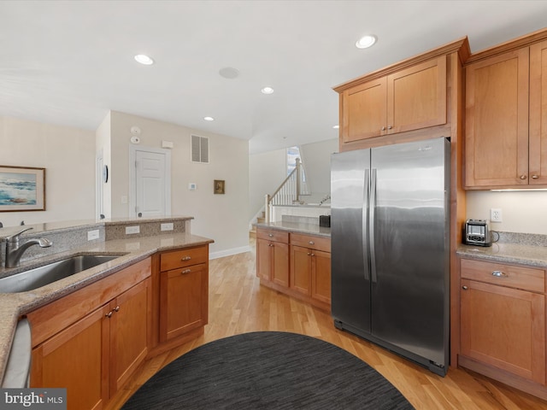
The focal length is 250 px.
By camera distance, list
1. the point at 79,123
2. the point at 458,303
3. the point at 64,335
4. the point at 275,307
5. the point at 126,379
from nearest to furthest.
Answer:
the point at 64,335 → the point at 126,379 → the point at 458,303 → the point at 275,307 → the point at 79,123

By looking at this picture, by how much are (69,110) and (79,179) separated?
152 cm

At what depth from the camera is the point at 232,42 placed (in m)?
2.19

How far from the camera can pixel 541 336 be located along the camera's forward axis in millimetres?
1600

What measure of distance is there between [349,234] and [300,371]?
1.19 meters

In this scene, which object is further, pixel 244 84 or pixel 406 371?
pixel 244 84

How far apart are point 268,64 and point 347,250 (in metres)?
2.00

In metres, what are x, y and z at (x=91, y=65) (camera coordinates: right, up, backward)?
(-1.86, 1.42, -2.56)

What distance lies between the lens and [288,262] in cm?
322

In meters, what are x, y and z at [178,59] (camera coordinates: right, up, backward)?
(-0.93, 1.43, -2.47)

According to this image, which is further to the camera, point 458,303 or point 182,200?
point 182,200

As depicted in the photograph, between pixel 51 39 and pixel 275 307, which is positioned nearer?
pixel 51 39

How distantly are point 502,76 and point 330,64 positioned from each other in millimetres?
1396

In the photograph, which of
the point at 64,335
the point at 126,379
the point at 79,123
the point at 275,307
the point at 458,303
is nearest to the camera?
the point at 64,335

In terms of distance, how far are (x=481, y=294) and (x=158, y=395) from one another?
2331mm

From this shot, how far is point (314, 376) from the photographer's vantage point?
5.94 feet

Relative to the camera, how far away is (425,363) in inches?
76.0

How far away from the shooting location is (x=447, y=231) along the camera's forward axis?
1.87 m

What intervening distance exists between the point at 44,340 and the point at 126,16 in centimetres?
216

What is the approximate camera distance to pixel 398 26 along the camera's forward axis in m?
1.95

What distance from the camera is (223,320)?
2.69 metres

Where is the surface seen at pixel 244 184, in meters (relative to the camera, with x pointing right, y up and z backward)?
(-0.67, 0.47, -5.90)

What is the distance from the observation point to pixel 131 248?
1.98 meters
